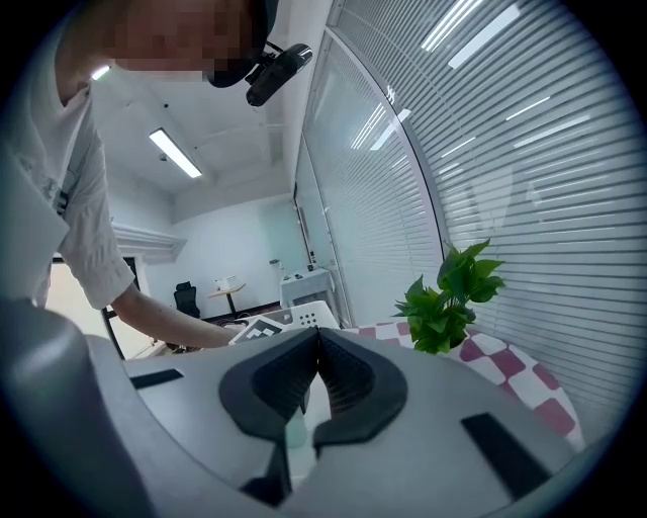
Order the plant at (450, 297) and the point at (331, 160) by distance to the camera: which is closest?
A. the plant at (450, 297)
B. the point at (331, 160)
A
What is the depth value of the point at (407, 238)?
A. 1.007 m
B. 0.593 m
B
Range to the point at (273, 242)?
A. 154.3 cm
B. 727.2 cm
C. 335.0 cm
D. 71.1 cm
C
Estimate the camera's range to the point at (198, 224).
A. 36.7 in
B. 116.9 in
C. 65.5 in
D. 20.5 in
B
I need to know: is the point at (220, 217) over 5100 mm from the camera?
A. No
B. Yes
A
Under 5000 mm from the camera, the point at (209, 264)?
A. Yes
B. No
A
